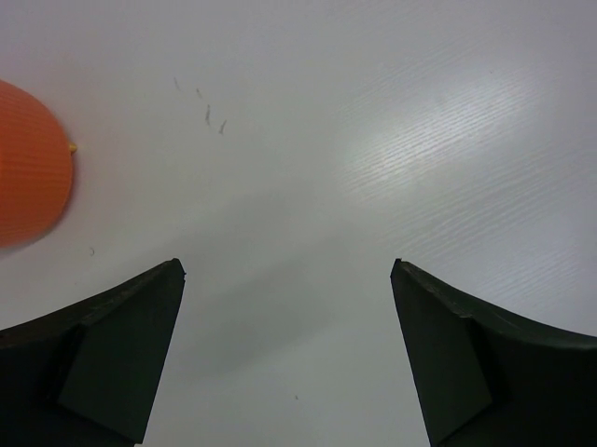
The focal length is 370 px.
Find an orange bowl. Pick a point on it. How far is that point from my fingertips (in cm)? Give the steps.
Where the fingertips would meet: pixel (285, 269), depth ≈ 14.9 cm
Orange bowl: pixel (35, 160), depth ≈ 27.6 cm
Ahead = object depth - fingertip depth = 27.6 - 14.9 = 12.7 cm
Right of the fingertips ≈ -19.6 cm
Down from the fingertips ≈ -6.7 cm
Straight-line distance = sqrt(ahead^2 + right^2 + down^2) = sqrt(12.7^2 + (-19.6)^2 + (-6.7)^2) = 24.3 cm
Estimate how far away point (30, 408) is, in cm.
6.8
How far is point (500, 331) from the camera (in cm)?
7.3
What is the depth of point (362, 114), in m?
0.317
